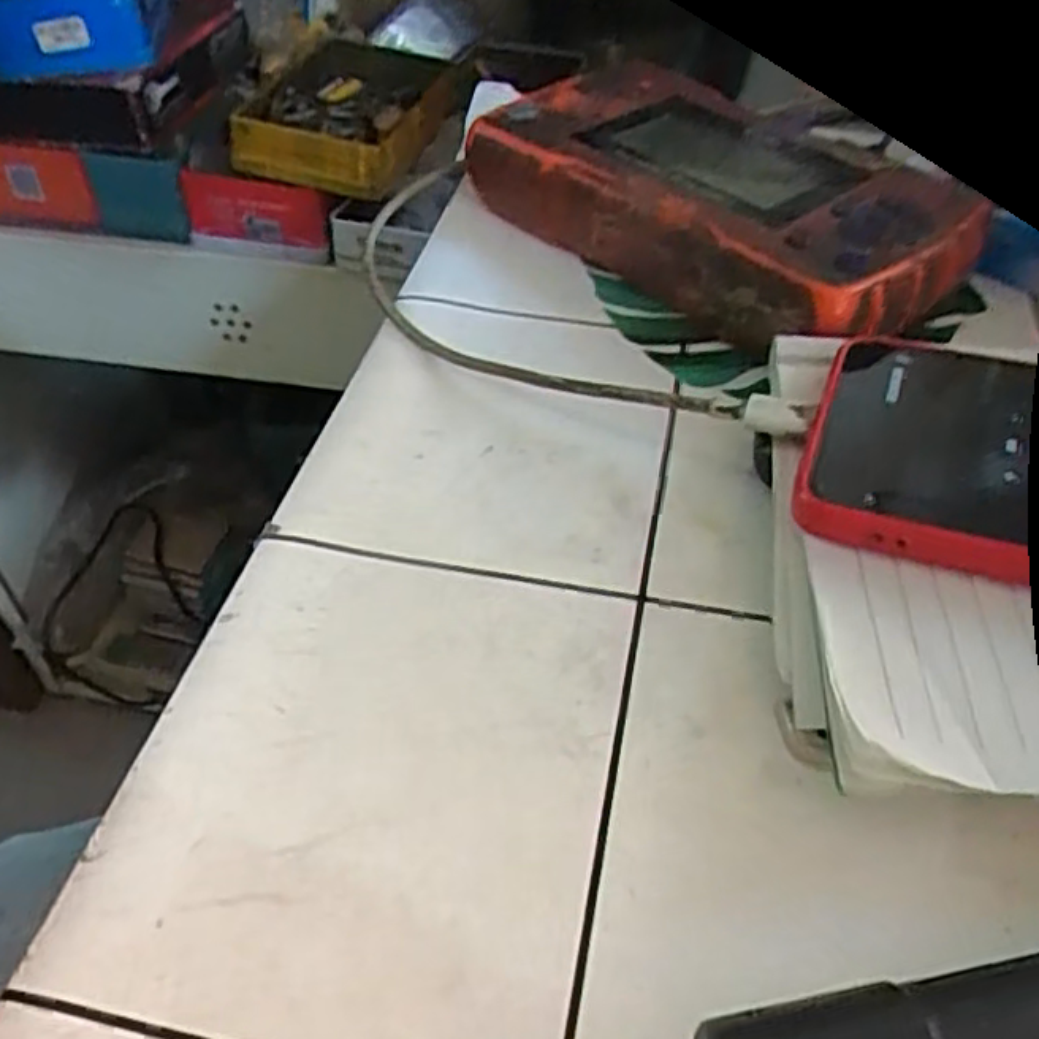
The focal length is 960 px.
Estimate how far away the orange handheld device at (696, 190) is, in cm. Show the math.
Endpoints: (479, 118), (945, 298)
Real size ≈ 18.1 cm
Apparent size = √((945 − 479)² + (298 − 118)²) = 500 px
Depth = focal length × real size ÷ apparent size = 960 × 18.1 ÷ 500 = 34.8 cm
